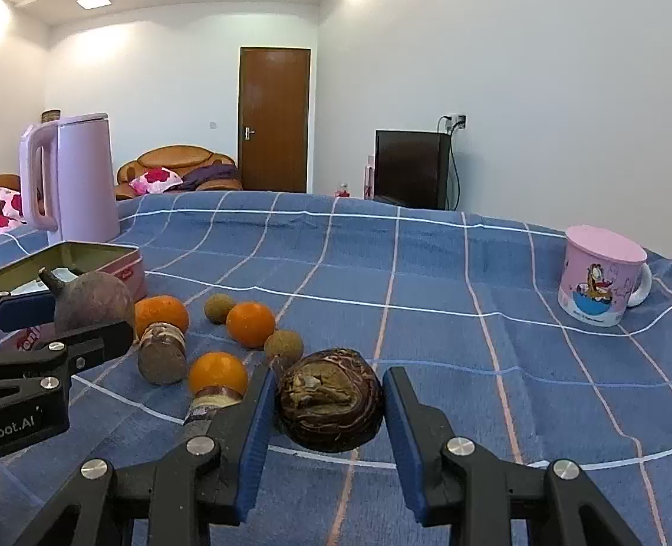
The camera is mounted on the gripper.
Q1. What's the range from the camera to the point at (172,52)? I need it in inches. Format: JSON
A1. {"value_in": 134.5}

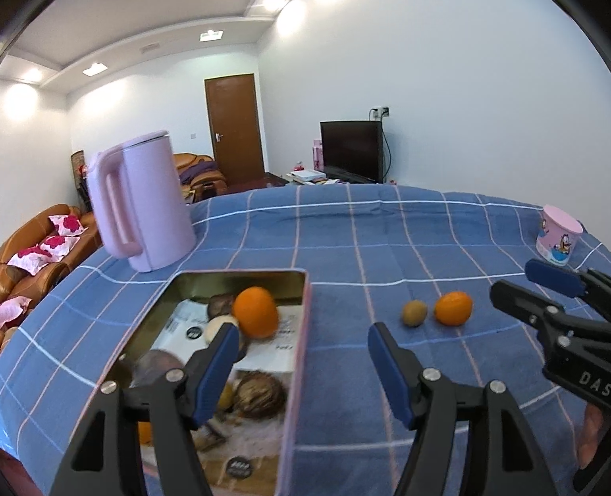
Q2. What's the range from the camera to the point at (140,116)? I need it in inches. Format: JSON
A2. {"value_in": 112.1}

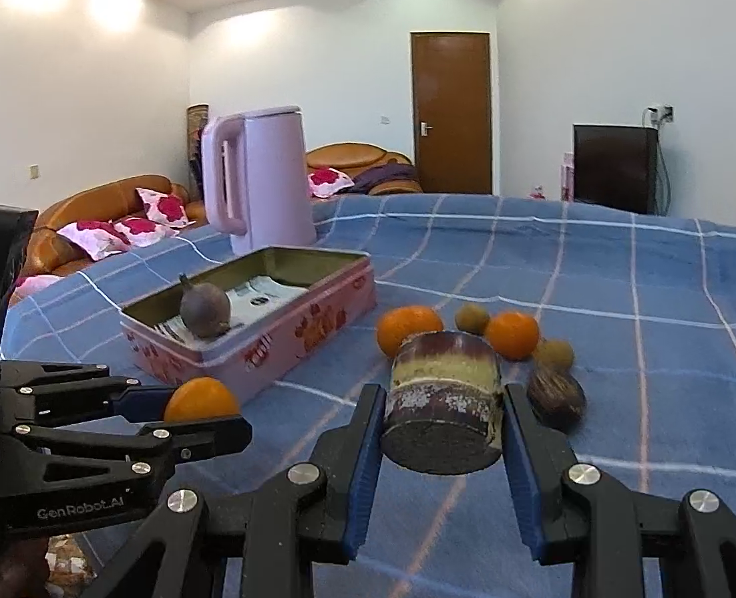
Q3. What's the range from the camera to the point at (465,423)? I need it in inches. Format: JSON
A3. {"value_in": 3.6}

